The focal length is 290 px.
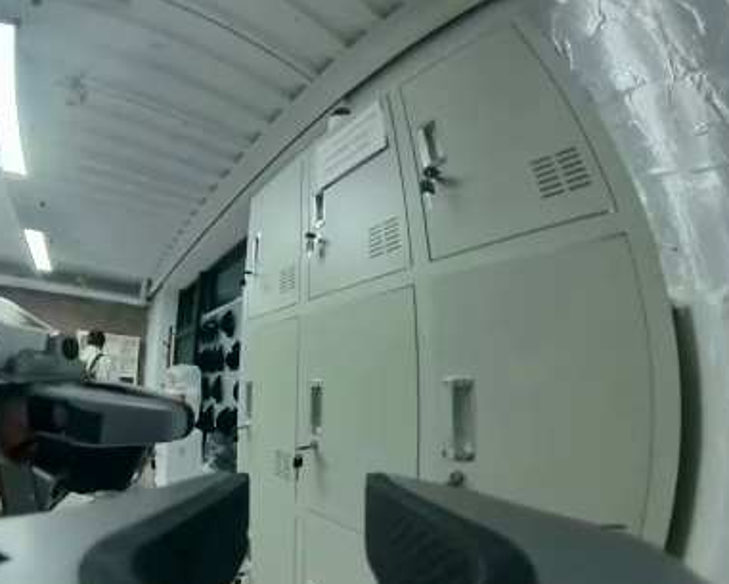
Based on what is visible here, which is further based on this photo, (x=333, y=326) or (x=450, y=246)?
(x=333, y=326)

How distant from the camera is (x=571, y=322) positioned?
1.024 ft

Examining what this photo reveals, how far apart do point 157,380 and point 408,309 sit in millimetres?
4299

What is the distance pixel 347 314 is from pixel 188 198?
2.622 meters

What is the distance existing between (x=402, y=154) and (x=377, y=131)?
108 millimetres

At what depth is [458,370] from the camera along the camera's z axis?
384 mm

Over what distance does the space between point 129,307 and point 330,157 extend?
5093 millimetres

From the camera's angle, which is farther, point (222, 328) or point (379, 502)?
point (222, 328)

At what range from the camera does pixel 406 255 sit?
0.488m

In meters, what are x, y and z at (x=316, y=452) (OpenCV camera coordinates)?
(-0.085, 0.313, 0.506)

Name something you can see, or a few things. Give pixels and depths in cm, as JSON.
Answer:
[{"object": "handle", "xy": [454, 420], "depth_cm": 36.6}, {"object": "lockers", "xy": [525, 362], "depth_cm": 33.3}]

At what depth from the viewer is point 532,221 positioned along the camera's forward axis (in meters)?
0.368

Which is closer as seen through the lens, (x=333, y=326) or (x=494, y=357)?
(x=494, y=357)

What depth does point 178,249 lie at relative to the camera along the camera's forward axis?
121.13 inches

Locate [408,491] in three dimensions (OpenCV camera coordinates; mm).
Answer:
(16, 62, 80)

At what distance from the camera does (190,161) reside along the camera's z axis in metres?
1.976

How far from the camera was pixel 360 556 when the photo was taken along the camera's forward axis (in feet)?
1.259

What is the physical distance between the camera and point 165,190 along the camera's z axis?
2.225 m
